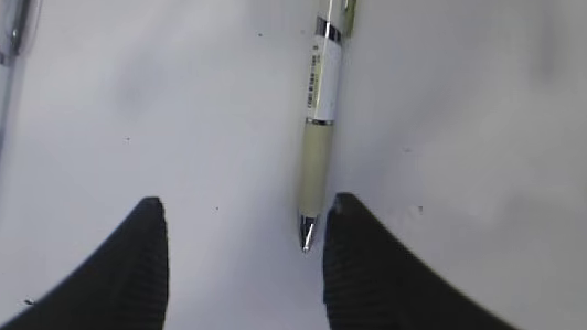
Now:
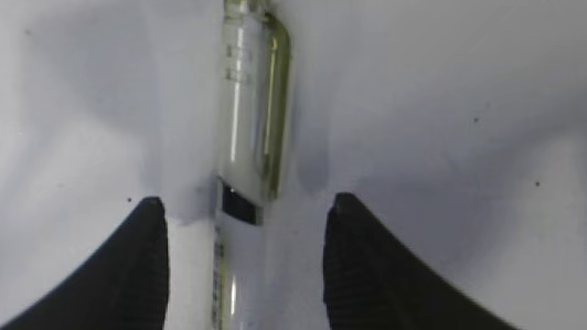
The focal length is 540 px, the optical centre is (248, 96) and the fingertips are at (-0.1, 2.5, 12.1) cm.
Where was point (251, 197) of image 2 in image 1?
[339, 28]
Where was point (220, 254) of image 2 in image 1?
[317, 61]
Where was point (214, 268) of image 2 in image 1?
[311, 72]
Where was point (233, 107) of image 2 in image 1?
out of view
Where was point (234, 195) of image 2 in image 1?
[329, 25]
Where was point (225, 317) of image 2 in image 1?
[318, 98]
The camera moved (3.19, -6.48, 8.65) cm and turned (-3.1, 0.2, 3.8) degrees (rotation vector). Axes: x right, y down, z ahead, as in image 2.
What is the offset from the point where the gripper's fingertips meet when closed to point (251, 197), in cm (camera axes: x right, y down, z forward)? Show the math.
Same point in image 1: (339, 28)
Lens distortion: small
Without the rotation = (339, 28) rotated by (3.1, -0.2, -3.8) degrees = (332, -8)
Parallax in y = -8 - 197 = -205 px
Pixels from centre = -8 - 96 = -104 px
Depth = (focal length × move down - pixels from centre × move ahead) / parallax = (540 × (-6.48) - (-104) × 8.65) / (-205) = (-3499.2 - (-899.6)) / (-205) = -2599.6 / (-205) = 12.7 cm
Right of the camera = (x - centre x) × depth / focal length = (251 - 248) × 12.7 / 540 = 0.1 cm
Down from the camera = (y - centre y) × depth / focal length = (197 - 96) × 12.7 / 540 = 2.4 cm
Offset = (right, down, depth) - fingertips = (0.1, 2.4, 12.7) - (-0.1, 2.5, 12.1) = (0.2, -0.1, 0.6) cm
Would closing now pinch that exact spot? maybe
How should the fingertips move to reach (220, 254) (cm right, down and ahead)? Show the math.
Same point in image 1: (317, 61)
Lens distortion: small
Without the rotation = (317, 61) rotated by (3.1, -0.2, -3.8) degrees = (312, 27)
Parallax in y = 27 - 254 = -227 px
Pixels from centre = 27 - 96 = -69 px
Depth = (focal length × move down - pixels from centre × move ahead) / parallax = (540 × (-6.48) - (-69) × 8.65) / (-227) = (-3499.2 - (-596.85)) / (-227) = -2902.35 / (-227) = 12.8 cm
Right of the camera = (x - centre x) × depth / focal length = (220 - 248) × 12.8 / 540 = -0.7 cm
Down from the camera = (y - centre y) × depth / focal length = (254 - 96) × 12.8 / 540 = 3.7 cm
Offset = (right, down, depth) - fingertips = (-0.7, 3.7, 12.8) - (-0.1, 2.5, 12.1) = (-0.6, 1.2, 0.7) cm
Would closing now pinch that exact spot? maybe
